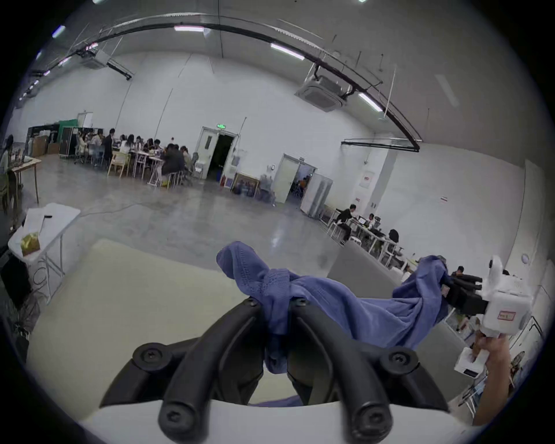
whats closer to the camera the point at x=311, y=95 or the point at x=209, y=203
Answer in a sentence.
The point at x=311, y=95 is in front.
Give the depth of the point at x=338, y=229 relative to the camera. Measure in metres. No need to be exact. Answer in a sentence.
It's roughly 6.0 m from the lens.
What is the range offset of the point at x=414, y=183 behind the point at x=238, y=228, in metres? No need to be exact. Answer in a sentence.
The gap is 2.2 m.
